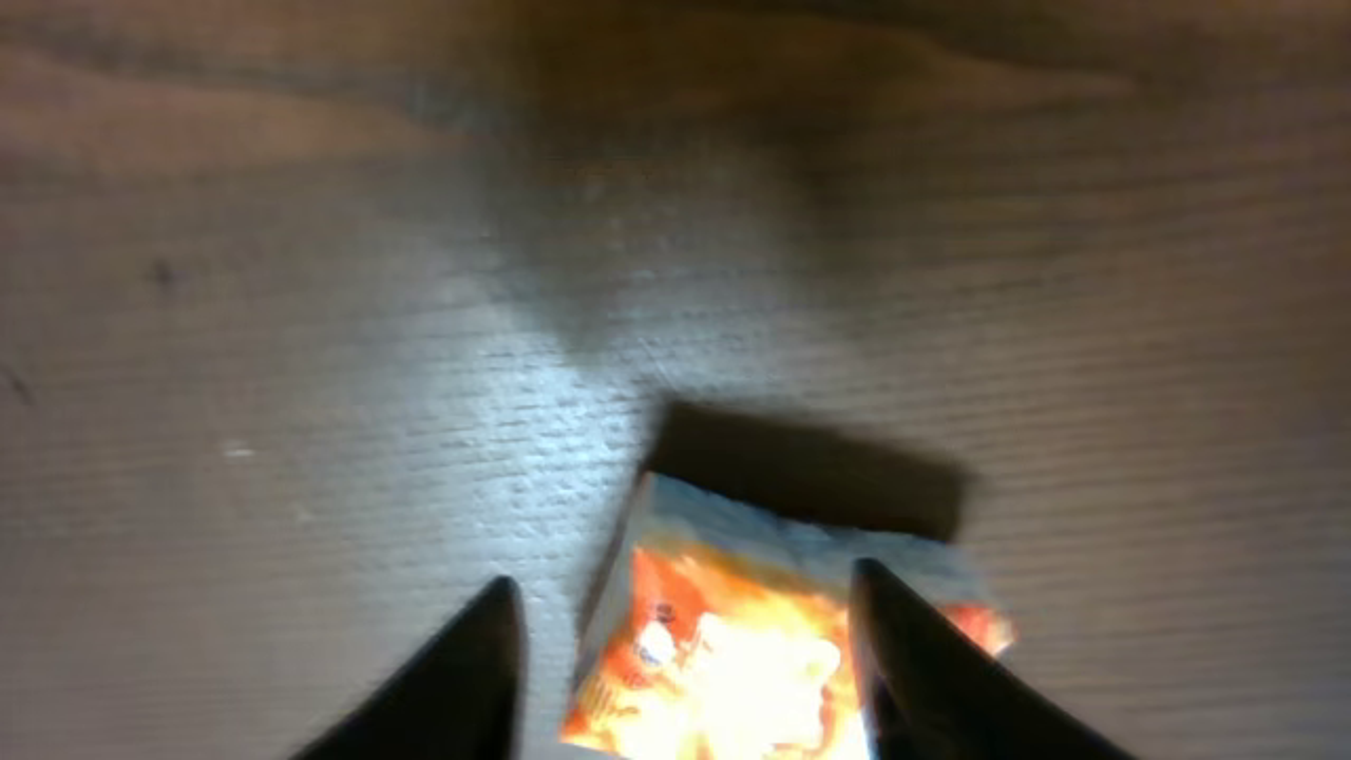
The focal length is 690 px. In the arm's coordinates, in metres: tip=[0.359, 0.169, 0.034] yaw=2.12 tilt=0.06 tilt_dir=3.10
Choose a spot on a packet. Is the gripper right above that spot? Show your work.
Packet: pixel (714, 663)
Spot straight below the gripper: (664, 527)
Gap right in the image ≈ 0.009 m
Gap up in the image ≈ -0.025 m
Image right, in the arm's axes = (cos(yaw), sin(yaw)) = (cos(2.12), sin(2.12)) = (-0.522, 0.853)
Image up, in the arm's axes = (-sin(yaw), cos(yaw)) = (-0.853, -0.522)
Move = gap right · image right + gap up · image up = 0.009 · (-0.522, 0.853) + (-0.025) · (-0.853, -0.522) = (0.017, 0.021) m
Goal = tip + move = (0.359, 0.169) + (0.017, 0.021) = (0.376, 0.190) m
Length of the move = √(0.017² + 0.021²) = 0.027 m
Lined up (within 0.02 m)? 0.027 ≥ 0.02, so no
